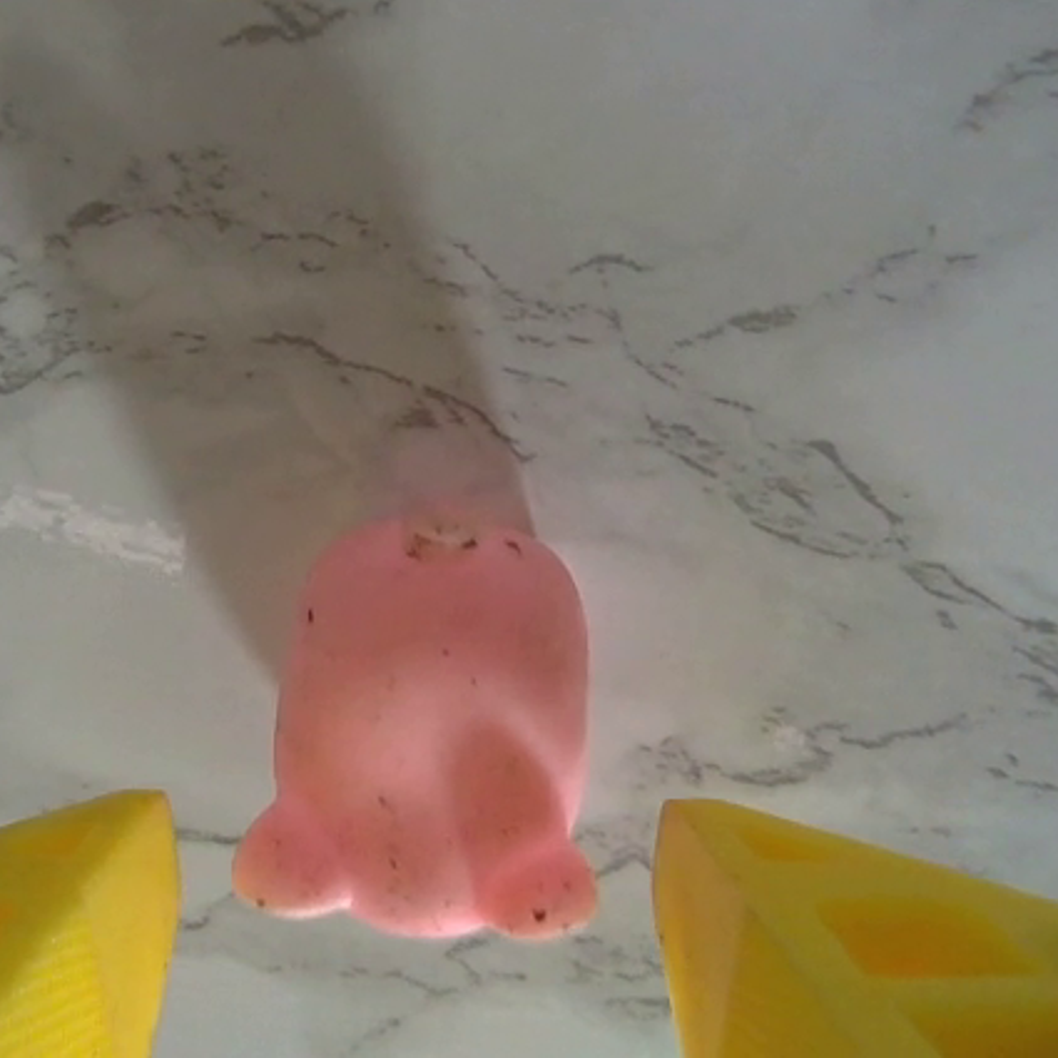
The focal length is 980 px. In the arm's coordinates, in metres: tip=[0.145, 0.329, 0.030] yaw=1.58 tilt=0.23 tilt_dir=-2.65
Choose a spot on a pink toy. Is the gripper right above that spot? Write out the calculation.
Pink toy: at (429, 745)
Spot straight below the gripper: (416, 846)
Offset right in the image ~ 0.002 m
Offset up in the image ~ 0.013 m
Image right, in the arm's axes = (cos(yaw), sin(yaw)) = (cos(1.58), sin(1.58)) = (-0.009, 1.000)
Image up, in the arm's axes = (-sin(yaw), cos(yaw)) = (-1.000, -0.009)
Move = offset right * image right + offset up * image up = 0.002 * (-0.009, 1.000) + 0.013 * (-1.000, -0.009) = (-0.013, 0.002) m
New position = tip + move = (0.145, 0.329) + (-0.013, 0.002) = (0.132, 0.331) m
Distance to move = sqrt((-0.013)**2 + 0.002**2) = 0.013 m
Lined up (within 0.02 m)? 0.013 < 0.02, so yes
